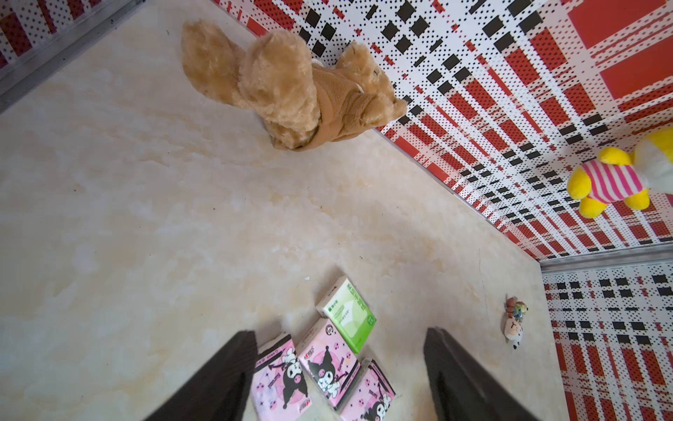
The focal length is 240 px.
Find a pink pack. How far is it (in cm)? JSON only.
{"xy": [330, 363], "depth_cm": 27.5}
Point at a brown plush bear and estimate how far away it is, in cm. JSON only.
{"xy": [316, 104], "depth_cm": 27.4}
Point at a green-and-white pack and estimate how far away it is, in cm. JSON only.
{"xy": [342, 306], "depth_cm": 30.5}
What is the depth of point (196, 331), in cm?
23.7
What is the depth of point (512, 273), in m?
0.67
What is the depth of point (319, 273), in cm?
33.1
